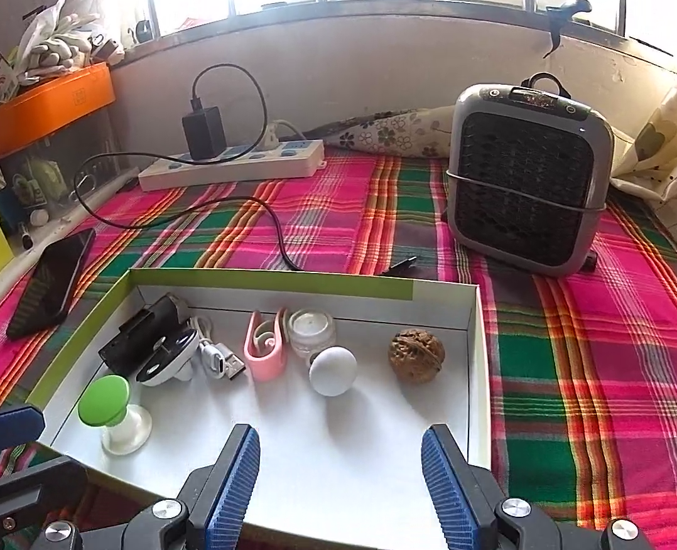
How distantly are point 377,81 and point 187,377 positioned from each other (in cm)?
45.2

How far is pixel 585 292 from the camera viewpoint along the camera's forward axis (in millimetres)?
253

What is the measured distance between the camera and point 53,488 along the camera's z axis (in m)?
0.092

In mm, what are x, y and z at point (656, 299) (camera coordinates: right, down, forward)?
(267, 7, 244)

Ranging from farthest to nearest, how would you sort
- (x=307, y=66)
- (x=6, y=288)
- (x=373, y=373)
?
(x=307, y=66)
(x=6, y=288)
(x=373, y=373)

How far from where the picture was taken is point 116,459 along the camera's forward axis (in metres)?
0.168

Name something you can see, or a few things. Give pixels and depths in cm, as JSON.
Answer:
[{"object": "green-capped jar", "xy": [108, 412], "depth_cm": 15.9}, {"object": "white tray", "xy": [478, 355], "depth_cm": 17.9}, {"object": "plaid table", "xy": [623, 418], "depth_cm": 16.4}]

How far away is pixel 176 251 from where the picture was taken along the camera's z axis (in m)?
0.336

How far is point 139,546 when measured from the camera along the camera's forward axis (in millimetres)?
55

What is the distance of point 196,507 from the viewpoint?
0.071 meters

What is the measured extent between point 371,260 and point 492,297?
96mm

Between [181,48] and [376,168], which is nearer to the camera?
[376,168]

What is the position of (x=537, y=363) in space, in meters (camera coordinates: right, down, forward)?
(0.120, 0.049, 0.205)

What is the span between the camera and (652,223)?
1.156ft

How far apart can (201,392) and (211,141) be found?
0.368 m

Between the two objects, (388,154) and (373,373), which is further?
(388,154)

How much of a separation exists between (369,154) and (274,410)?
15.77 inches

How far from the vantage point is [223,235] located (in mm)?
349
